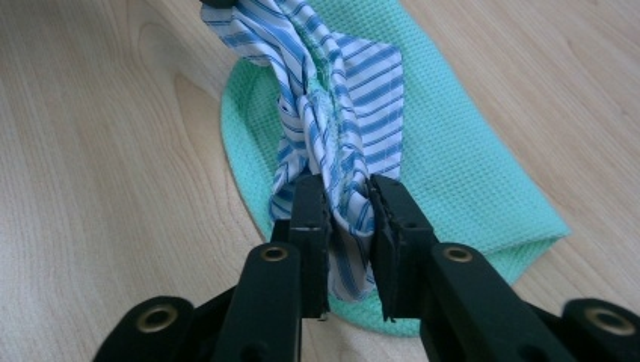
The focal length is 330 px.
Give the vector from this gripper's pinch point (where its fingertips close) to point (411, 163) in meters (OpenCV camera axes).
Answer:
(0.033, -0.014, 0.037)

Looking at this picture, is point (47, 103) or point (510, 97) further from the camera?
point (510, 97)

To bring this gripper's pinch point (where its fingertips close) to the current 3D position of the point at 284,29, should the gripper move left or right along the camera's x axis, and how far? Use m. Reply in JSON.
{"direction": "left", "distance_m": 0.020}

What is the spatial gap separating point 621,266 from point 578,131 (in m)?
0.074

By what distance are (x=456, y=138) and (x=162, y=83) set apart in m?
0.150

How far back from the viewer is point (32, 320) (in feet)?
0.401

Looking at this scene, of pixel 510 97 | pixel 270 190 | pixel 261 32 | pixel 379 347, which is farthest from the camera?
pixel 510 97

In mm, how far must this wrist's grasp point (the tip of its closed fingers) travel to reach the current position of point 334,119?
28

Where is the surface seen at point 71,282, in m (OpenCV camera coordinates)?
(-0.098, 0.040, 0.129)

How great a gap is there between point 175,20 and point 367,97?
0.406ft

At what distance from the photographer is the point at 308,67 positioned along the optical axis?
4.25 inches

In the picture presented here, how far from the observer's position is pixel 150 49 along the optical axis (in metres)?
0.179

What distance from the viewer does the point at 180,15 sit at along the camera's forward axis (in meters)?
0.191

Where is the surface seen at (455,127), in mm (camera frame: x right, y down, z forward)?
(64, -25, 155)

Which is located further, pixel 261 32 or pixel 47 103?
pixel 47 103

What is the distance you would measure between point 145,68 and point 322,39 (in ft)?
0.356

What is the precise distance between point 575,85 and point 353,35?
0.144m

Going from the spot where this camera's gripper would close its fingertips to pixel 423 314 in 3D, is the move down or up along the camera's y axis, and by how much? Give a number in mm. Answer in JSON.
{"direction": "down", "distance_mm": 22}

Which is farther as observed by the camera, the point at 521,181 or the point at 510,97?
the point at 510,97

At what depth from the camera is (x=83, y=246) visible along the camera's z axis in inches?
5.28

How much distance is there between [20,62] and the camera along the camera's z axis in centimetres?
16.7

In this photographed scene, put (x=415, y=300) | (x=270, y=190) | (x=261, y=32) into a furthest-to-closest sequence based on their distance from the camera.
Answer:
1. (x=270, y=190)
2. (x=261, y=32)
3. (x=415, y=300)

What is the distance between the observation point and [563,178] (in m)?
0.171

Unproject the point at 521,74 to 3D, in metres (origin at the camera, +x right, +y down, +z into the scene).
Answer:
(0.123, -0.064, 0.198)

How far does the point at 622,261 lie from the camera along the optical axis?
15.5cm

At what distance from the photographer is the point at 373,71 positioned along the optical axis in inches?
6.17

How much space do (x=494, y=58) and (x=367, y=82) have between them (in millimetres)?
101
